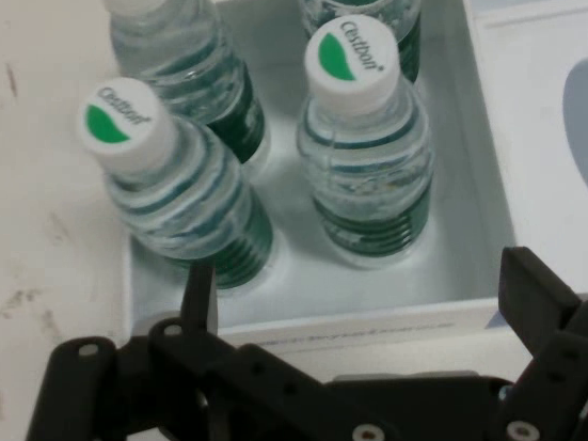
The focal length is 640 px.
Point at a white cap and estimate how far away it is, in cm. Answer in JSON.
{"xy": [352, 54], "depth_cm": 22.3}
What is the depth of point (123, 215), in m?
0.28
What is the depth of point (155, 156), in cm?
24.0
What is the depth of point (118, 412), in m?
0.13
